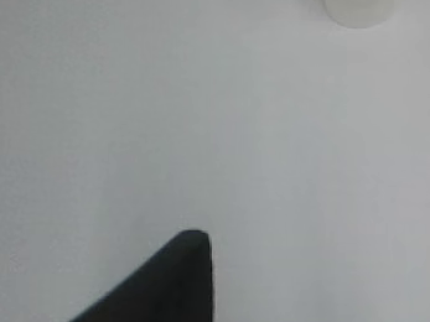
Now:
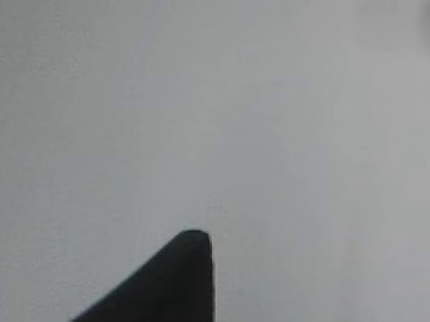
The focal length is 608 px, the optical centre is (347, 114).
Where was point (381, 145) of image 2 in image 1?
[275, 122]
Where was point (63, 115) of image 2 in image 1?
out of view
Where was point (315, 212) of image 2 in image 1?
[217, 206]
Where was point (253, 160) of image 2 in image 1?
[139, 163]
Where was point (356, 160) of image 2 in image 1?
[251, 142]
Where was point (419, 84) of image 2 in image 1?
[304, 51]
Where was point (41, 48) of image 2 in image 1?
out of view
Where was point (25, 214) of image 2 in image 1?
out of view
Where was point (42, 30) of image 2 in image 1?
out of view
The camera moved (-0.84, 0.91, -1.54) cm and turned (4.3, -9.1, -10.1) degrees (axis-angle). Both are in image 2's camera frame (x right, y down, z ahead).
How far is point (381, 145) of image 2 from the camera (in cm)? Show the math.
Same point in image 1: (275, 122)
Lens distortion: small
Corrected for the turn = (275, 122) rotated by (-4.3, 9.1, 10.1) degrees = (367, 163)
Parallax in y = 163 - 145 = 18 px
Pixels from centre = 163 - 114 = 49 px
Depth = (focal length * move down - pixels from centre * move ahead) / parallax = (608 * 0.91 - 49 * (-1.54)) / 18 = (553.28 - (-75.46)) / 18 = 628.74 / 18 = 34.9 cm
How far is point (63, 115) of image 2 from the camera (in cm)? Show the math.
Same point in image 1: out of view, so can't triangulate
Estimated depth ≈ 37.8 cm
